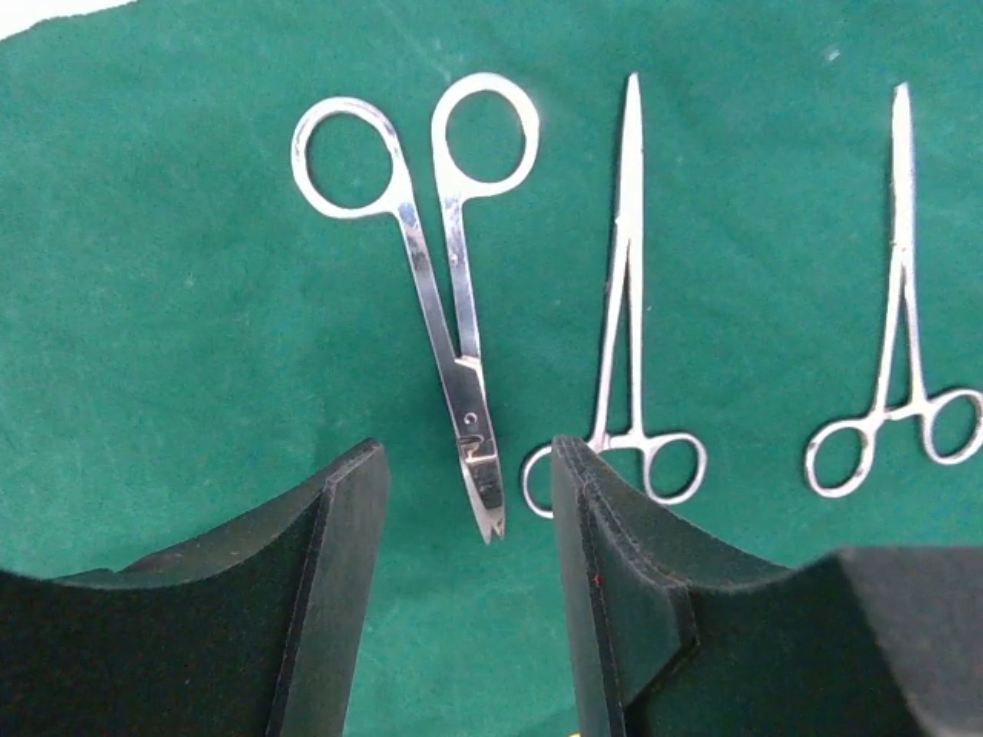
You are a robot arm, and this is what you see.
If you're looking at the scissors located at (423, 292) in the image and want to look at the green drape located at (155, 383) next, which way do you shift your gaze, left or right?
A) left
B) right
A
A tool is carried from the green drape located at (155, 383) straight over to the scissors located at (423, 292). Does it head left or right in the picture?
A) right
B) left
A
